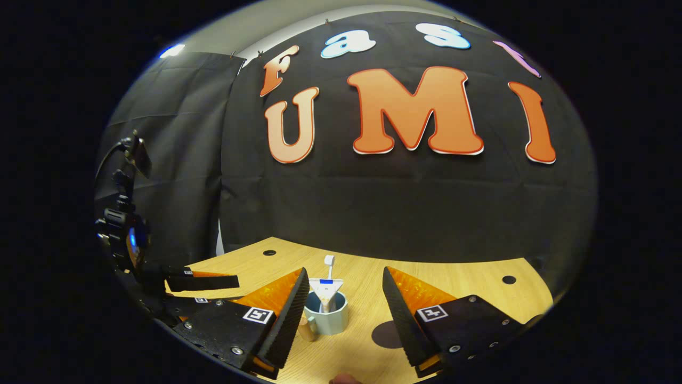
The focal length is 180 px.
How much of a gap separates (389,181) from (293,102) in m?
0.488

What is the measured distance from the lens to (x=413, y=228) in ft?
1.500

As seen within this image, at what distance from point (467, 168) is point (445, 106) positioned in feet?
0.627

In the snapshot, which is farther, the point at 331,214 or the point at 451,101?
the point at 331,214

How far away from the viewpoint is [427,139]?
37.5cm

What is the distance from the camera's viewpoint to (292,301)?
91 mm

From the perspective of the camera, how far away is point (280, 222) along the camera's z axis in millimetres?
701

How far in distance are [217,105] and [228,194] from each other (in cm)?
58.7

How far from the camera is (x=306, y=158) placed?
56.5 cm

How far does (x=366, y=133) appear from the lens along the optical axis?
0.448m

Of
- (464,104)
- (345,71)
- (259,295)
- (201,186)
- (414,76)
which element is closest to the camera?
(259,295)

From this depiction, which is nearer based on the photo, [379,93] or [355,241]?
[379,93]

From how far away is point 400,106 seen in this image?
0.378 meters

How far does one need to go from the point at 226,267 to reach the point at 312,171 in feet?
1.588

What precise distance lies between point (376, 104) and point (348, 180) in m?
0.274

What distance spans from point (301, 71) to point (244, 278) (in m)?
0.873

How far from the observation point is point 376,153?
1.477 feet

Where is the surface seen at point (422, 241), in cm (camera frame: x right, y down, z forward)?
(23.5, 14.8, 45.2)

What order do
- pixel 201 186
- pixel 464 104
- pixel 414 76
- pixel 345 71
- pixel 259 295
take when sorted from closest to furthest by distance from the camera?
pixel 259 295 < pixel 464 104 < pixel 414 76 < pixel 345 71 < pixel 201 186

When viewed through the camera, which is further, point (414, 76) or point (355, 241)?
point (355, 241)

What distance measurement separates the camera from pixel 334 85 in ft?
1.470

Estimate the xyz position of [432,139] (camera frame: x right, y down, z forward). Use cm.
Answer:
(22.6, -16.7, 36.7)

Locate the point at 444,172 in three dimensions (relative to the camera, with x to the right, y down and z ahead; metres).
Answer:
(0.258, -0.073, 0.379)
